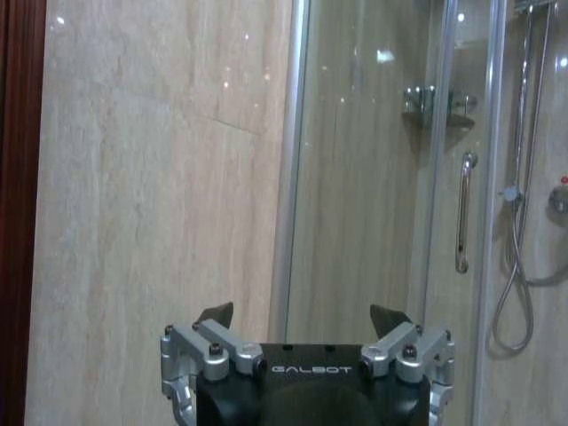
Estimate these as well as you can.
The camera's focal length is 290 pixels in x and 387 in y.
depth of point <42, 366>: 47.2 cm
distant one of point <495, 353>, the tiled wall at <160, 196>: point <495, 353>
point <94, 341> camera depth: 51.7 cm
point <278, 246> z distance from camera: 77.4 cm
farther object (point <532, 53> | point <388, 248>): point <532, 53>
